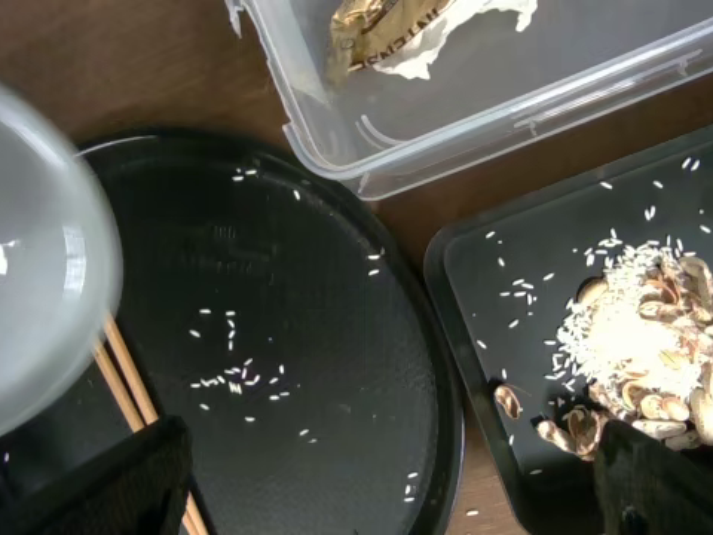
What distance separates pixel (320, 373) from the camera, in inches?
It's roughly 12.2 in from the lens.
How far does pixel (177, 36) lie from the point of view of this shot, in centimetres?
Roughly 31.4 cm from the viewpoint.
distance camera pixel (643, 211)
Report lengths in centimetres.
Somewhere near 26.2 cm.
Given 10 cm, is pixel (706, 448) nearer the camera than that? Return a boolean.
false
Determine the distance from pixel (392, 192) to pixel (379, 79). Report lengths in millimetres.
67 mm
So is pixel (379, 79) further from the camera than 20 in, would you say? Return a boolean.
false
